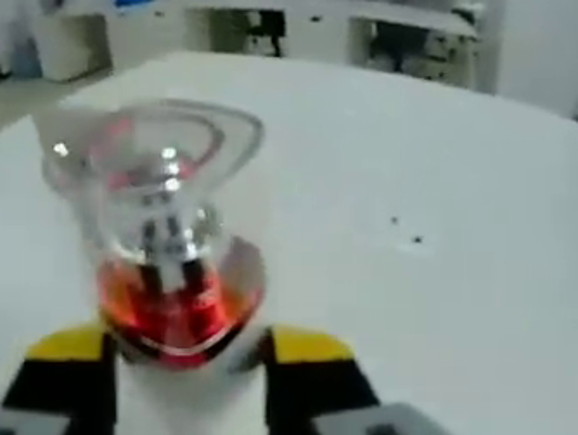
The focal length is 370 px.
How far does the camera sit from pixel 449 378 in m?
0.229

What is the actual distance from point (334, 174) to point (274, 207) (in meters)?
0.098

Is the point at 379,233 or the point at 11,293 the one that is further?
the point at 379,233

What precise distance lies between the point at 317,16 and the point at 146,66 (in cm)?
143.9

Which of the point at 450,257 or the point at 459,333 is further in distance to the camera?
the point at 450,257

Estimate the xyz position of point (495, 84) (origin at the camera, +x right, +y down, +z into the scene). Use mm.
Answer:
(1443, -784, 2023)

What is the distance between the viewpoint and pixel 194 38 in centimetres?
236.5

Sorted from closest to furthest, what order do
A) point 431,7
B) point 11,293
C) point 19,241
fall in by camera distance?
point 11,293
point 19,241
point 431,7

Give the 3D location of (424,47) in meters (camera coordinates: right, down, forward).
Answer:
(1.206, -1.310, 2.626)

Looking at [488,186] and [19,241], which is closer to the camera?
[19,241]

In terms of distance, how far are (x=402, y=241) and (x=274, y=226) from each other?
5.03 inches

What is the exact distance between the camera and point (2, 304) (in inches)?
9.21

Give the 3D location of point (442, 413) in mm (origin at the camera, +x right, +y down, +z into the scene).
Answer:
(114, 134, 208)

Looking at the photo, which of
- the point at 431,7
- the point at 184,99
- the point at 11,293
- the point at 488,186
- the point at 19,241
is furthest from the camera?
the point at 431,7

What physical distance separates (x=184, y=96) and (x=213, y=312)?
63.2 centimetres

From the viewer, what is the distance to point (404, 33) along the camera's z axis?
2.593 m

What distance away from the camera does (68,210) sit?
0.345 metres

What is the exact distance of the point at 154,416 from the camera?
194 millimetres

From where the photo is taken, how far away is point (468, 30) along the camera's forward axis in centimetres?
181.3

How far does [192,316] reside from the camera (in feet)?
0.263

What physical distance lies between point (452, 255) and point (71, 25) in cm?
372.6

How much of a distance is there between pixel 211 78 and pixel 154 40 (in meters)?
2.044

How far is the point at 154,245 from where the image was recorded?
7.7cm
